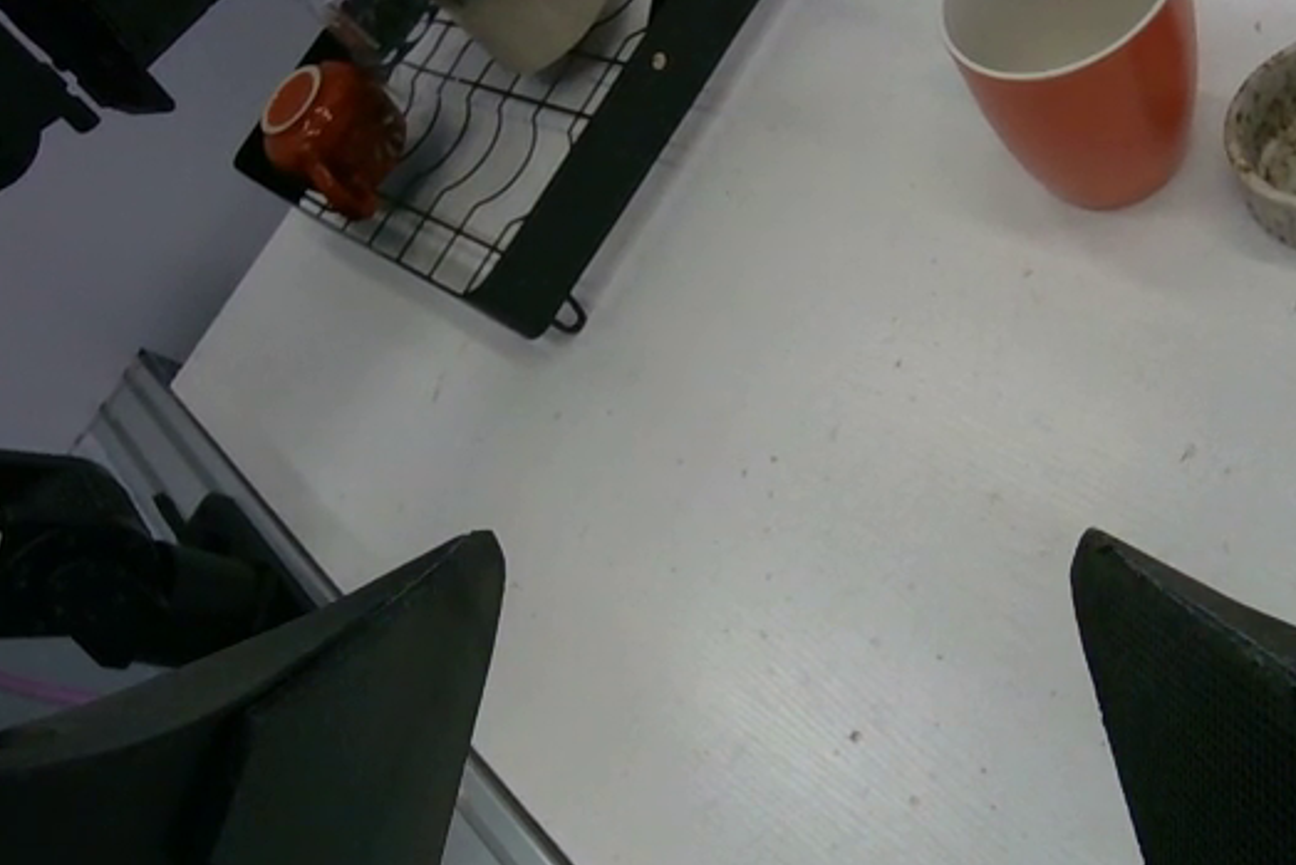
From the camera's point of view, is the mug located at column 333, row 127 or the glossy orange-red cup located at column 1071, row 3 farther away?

the mug

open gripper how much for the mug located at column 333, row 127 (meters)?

~0.082 m

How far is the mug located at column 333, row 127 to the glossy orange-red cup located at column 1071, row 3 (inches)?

~17.2 in

